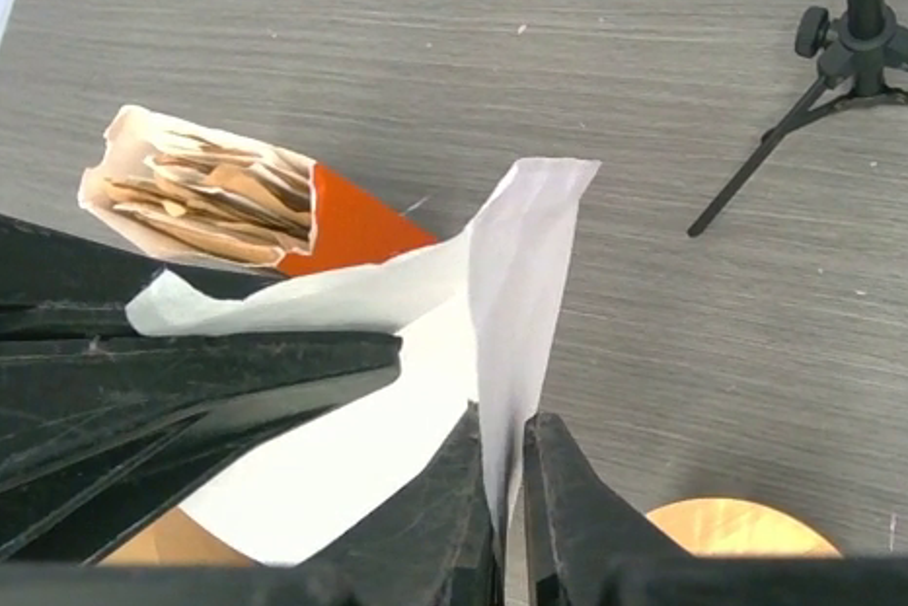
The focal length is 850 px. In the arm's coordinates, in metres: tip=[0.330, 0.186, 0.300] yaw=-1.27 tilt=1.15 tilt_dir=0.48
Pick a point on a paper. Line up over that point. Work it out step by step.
Paper: pixel (437, 293)
Spot straight below the gripper: (742, 495)
Gap right in the picture ≈ -0.011 m
Gap up in the picture ≈ 0.024 m
Picture right, in the arm's axes = (cos(yaw), sin(yaw)) = (cos(-1.27), sin(-1.27)) = (0.296, -0.955)
Picture up, in the arm's axes = (-sin(yaw), cos(yaw)) = (0.955, 0.296)
Move = gap right * picture right + gap up * picture up = -0.011 * (0.296, -0.955) + 0.024 * (0.955, 0.296) = (0.020, 0.018) m
Target = tip + move = (0.330, 0.186) + (0.020, 0.018) = (0.350, 0.204) m
Length of the move = sqrt(0.020^2 + 0.018^2) = 0.027 m
Lined up already (within 0.02 m)? 0.027 >= 0.02, so no
